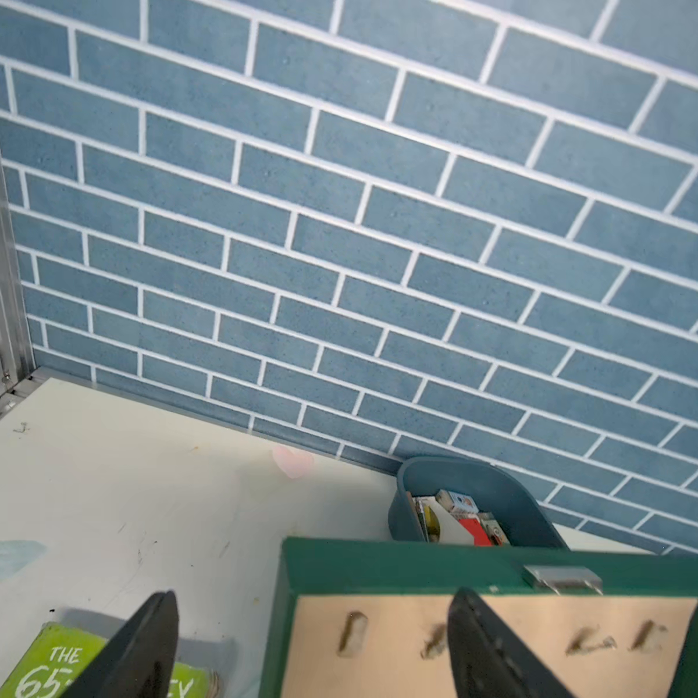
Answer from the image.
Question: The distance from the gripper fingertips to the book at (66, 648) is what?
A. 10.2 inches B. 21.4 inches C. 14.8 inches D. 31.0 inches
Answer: A

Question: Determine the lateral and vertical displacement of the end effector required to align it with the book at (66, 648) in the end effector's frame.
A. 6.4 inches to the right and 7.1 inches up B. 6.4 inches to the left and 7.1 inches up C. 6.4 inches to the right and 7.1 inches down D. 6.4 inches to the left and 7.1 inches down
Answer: D

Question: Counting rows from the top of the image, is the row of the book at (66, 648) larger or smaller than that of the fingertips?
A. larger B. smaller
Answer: A

